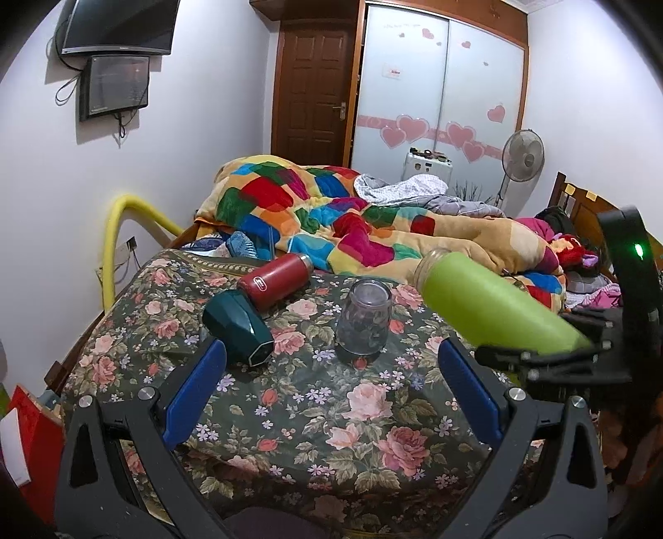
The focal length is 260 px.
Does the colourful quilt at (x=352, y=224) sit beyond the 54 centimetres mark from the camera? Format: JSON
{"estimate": true}

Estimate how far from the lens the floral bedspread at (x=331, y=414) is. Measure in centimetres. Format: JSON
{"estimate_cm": 26.0}

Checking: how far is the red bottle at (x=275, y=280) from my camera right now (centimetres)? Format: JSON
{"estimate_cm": 37.6}

